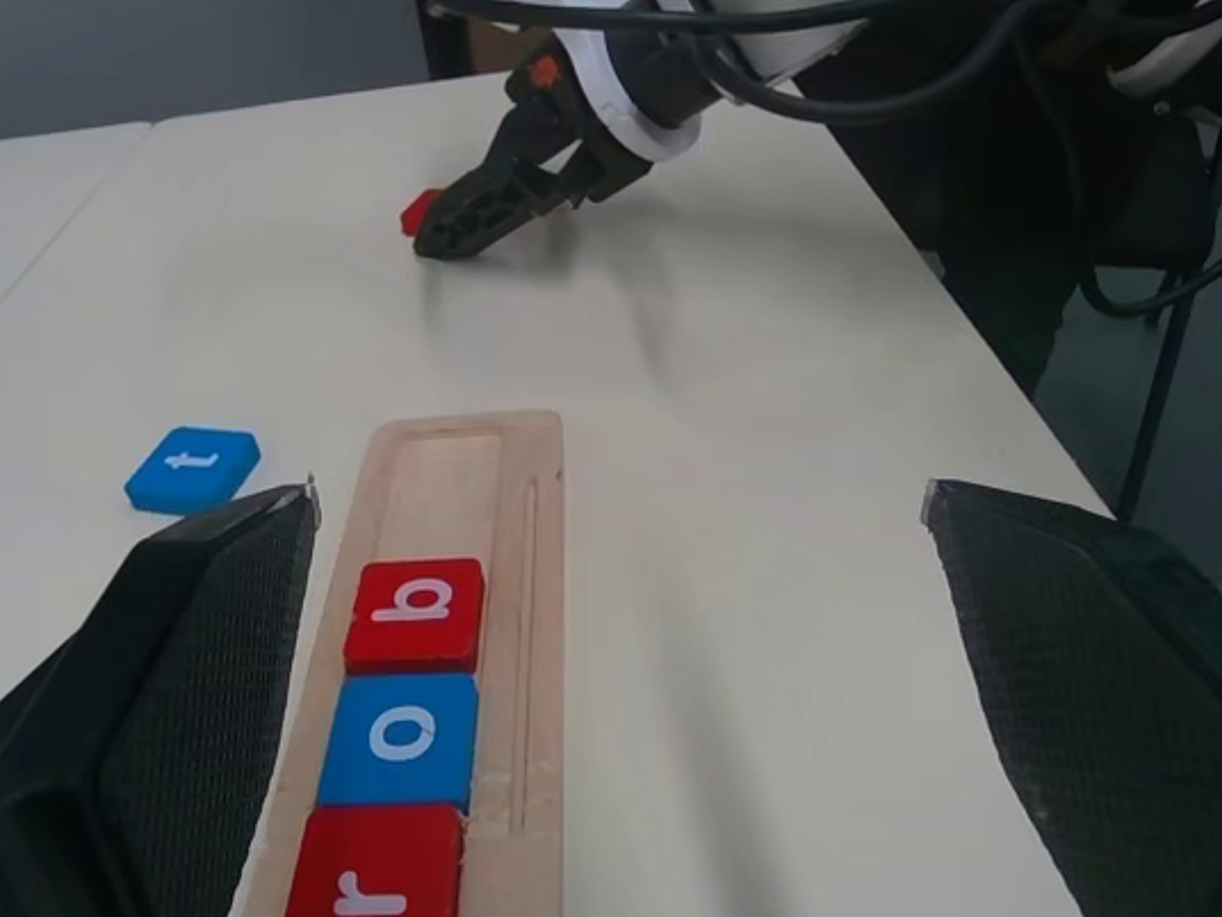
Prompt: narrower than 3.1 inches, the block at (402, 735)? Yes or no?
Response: Yes.

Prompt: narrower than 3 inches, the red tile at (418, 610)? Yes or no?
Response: Yes.

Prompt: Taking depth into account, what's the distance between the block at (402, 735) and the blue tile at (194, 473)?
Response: Taking depth into account, the block at (402, 735) and the blue tile at (194, 473) are 13.4 centimeters apart.

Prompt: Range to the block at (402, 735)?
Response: The block at (402, 735) lies at roughly 20.6 centimeters from the camera.

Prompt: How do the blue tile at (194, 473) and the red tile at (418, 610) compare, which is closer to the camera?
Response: For the blue tile at (194, 473) versus the red tile at (418, 610), closer to the camera is the red tile.

